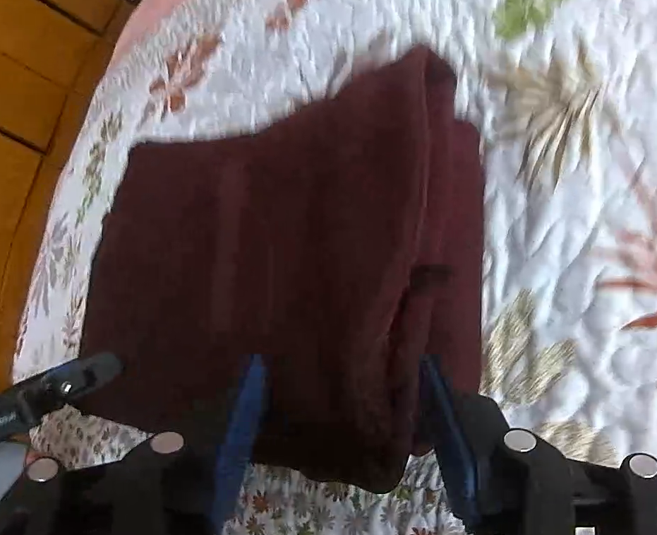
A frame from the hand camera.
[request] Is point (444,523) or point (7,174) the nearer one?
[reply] point (444,523)
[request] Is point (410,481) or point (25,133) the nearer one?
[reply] point (410,481)
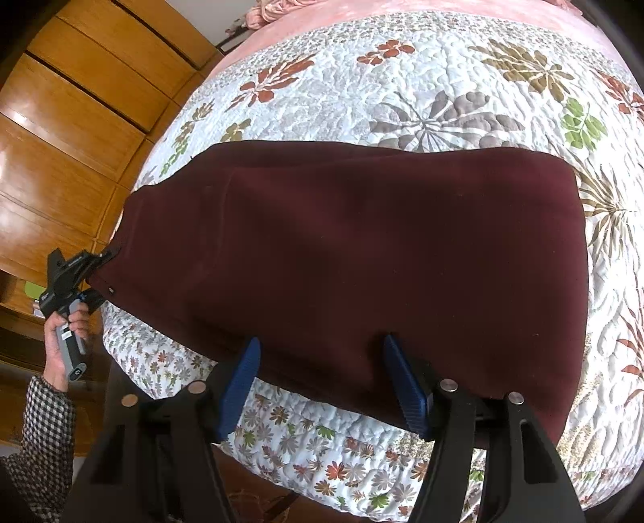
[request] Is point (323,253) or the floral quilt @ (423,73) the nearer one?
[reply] point (323,253)
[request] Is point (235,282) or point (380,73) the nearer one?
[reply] point (235,282)
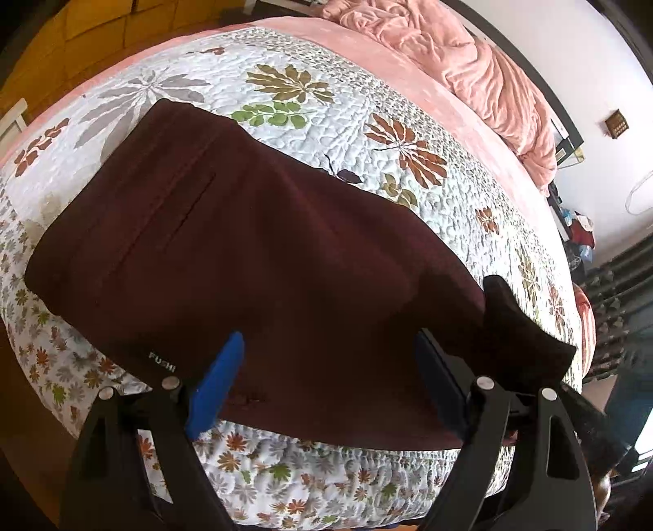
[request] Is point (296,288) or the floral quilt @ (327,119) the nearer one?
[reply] point (296,288)
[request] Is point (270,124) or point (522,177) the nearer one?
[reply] point (270,124)
